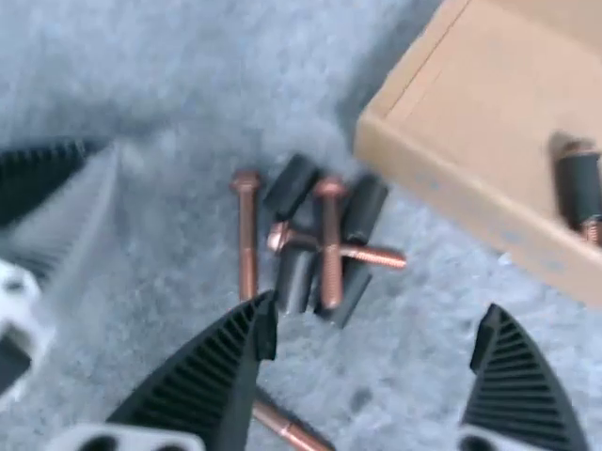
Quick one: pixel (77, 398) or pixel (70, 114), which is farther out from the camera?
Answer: pixel (70, 114)
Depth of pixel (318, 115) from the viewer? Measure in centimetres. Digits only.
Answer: 25.7
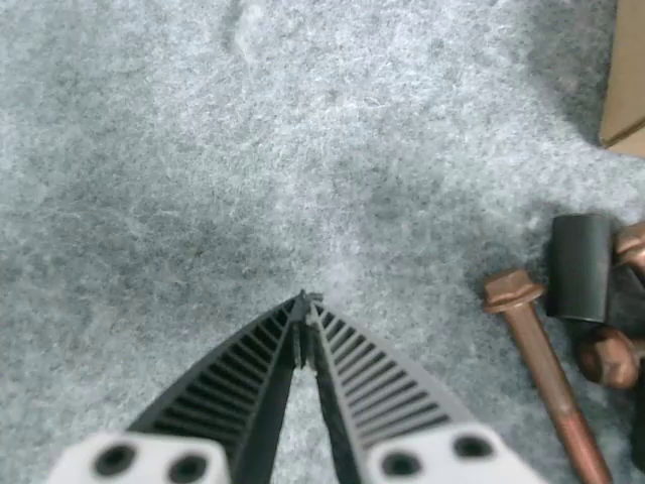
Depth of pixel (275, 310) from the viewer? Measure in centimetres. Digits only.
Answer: 12.4
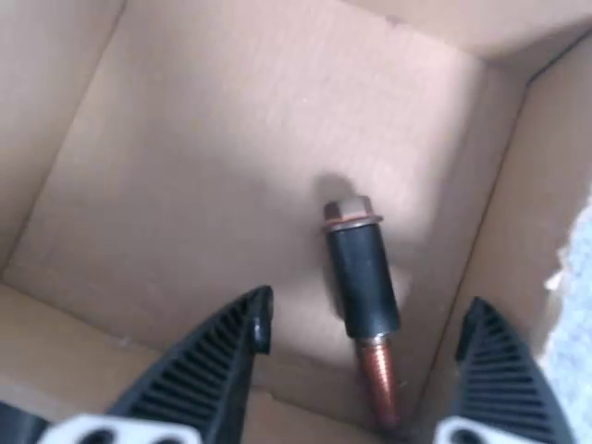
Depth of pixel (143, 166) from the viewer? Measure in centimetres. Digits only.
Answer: 14.5
